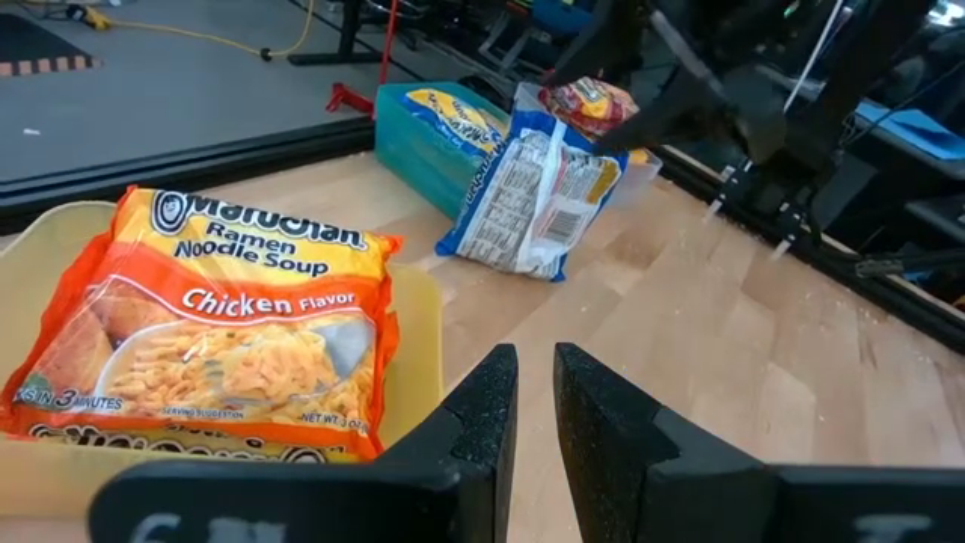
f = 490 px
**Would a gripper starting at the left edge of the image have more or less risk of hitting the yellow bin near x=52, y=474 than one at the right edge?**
more

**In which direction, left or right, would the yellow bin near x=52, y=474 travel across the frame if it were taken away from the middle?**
left

